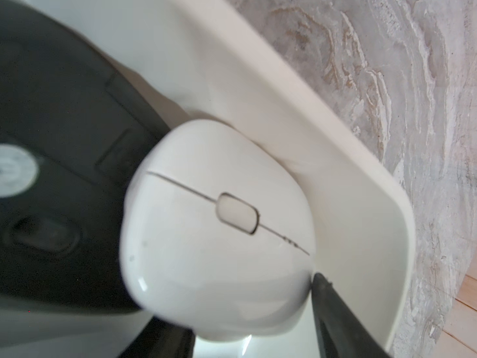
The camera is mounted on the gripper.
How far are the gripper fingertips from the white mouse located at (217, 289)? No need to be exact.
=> roughly 4 cm
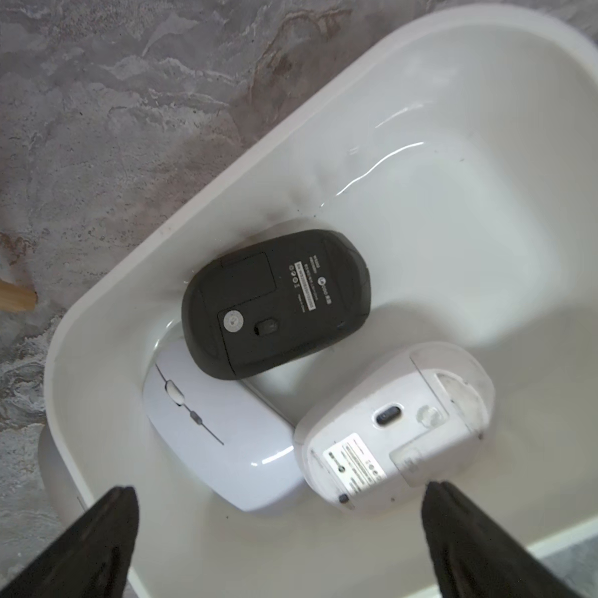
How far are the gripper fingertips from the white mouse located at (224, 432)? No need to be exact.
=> roughly 9 cm
